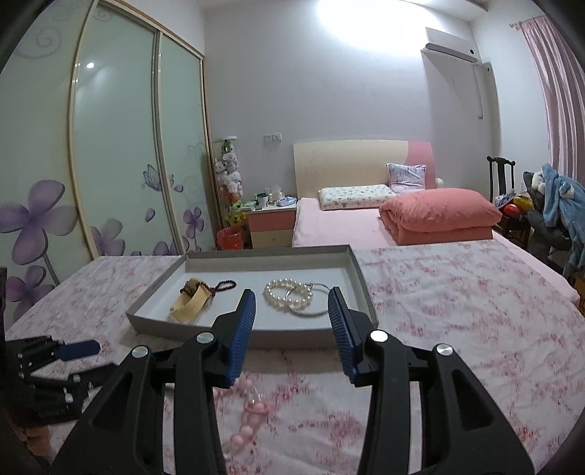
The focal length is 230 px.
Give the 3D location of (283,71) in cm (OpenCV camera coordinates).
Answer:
(-9.4, -169.0, 183.9)

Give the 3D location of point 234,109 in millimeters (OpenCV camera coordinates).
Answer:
(-603, -1329, 2015)

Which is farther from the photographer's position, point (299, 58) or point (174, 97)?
point (299, 58)

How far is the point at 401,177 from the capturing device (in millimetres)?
1941

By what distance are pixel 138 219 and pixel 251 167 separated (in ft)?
4.312

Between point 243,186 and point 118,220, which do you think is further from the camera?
point 243,186

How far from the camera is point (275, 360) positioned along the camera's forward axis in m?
0.216

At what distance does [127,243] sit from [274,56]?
2185mm

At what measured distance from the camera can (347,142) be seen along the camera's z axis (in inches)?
78.98

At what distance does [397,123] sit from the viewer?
1.922m

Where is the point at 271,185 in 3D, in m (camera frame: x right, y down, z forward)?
(-0.218, -0.535, 2.266)

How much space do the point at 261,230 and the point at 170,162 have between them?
102.1 cm

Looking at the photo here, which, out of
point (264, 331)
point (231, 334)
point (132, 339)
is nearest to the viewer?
point (231, 334)

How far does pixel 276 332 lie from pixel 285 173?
213.4 centimetres

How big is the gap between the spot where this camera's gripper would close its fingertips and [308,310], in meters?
0.172

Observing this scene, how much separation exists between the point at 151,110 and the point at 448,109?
287.7 cm

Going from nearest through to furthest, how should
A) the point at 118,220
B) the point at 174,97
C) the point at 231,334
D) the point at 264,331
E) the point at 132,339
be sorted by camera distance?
1. the point at 231,334
2. the point at 264,331
3. the point at 132,339
4. the point at 118,220
5. the point at 174,97

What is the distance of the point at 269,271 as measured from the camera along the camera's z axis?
15.75 inches

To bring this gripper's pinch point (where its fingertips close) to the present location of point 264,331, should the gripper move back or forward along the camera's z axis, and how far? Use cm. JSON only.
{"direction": "forward", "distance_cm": 8.6}

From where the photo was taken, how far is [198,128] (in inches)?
76.03

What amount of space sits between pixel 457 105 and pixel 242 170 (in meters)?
2.597

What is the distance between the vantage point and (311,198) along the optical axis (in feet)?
7.164

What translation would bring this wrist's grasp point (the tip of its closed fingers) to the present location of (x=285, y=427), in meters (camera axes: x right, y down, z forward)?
(-0.007, 0.123, 0.009)

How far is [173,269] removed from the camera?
38.0cm

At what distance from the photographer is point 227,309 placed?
30.2 cm

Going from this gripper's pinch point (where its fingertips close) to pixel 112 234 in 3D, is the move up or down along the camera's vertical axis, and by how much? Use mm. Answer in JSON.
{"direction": "up", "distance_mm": 53}

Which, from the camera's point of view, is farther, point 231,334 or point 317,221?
point 317,221
